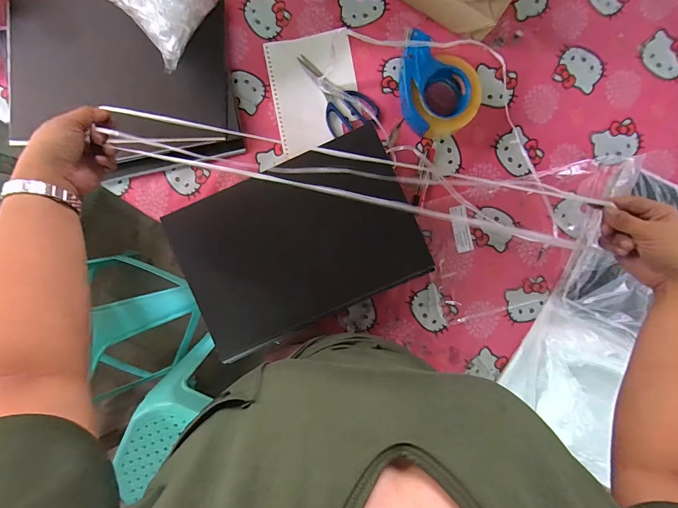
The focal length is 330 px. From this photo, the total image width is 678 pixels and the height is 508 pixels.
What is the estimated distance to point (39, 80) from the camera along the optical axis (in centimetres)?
58.7

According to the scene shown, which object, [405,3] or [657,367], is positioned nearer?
[657,367]

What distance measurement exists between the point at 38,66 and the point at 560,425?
111.7 centimetres

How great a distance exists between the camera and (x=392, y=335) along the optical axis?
609 mm

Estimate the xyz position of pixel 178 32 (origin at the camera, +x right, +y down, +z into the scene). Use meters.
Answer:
(-0.249, -0.344, 0.513)

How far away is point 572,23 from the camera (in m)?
0.571

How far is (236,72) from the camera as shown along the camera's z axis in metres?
0.595

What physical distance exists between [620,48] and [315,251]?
63.9 centimetres

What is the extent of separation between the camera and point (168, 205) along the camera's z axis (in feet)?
1.966

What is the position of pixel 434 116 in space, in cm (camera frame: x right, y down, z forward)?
(16.1, -23.1, 55.6)

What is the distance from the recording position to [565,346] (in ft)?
1.879

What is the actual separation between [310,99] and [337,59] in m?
0.083

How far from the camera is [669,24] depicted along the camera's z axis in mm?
571

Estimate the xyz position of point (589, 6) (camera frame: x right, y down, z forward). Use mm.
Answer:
(430, -425, 568)

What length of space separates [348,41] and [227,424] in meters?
0.616

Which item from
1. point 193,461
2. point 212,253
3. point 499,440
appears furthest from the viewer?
point 212,253

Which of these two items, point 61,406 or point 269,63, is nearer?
point 61,406

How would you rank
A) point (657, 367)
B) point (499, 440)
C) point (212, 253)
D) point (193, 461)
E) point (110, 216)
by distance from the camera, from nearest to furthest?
point (193, 461), point (499, 440), point (657, 367), point (212, 253), point (110, 216)

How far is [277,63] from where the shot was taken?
1.935 ft

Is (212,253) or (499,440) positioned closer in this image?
(499,440)

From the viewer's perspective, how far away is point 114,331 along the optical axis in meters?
0.857

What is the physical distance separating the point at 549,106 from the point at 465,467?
0.627 metres

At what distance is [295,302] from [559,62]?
0.634 metres
